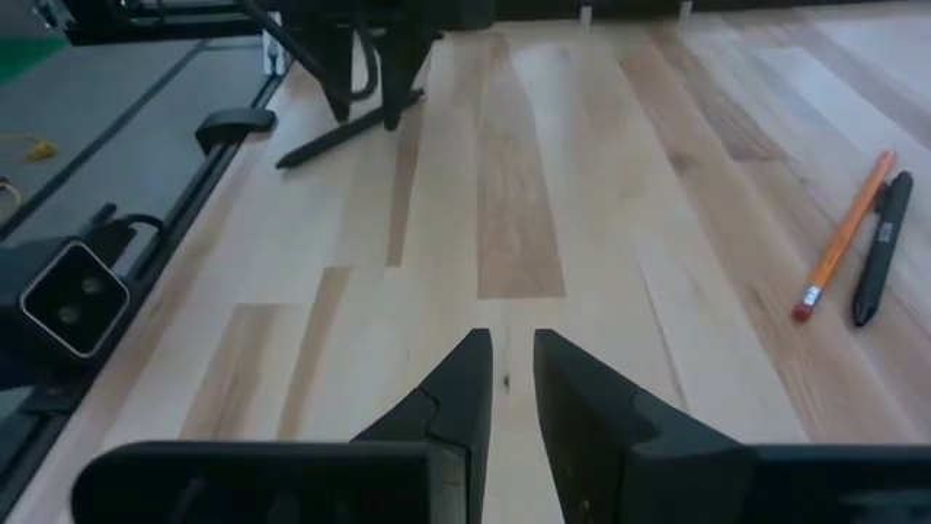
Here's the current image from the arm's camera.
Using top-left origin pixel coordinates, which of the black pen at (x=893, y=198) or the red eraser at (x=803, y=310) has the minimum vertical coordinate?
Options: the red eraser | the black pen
the black pen

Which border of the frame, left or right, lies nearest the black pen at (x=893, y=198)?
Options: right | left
right

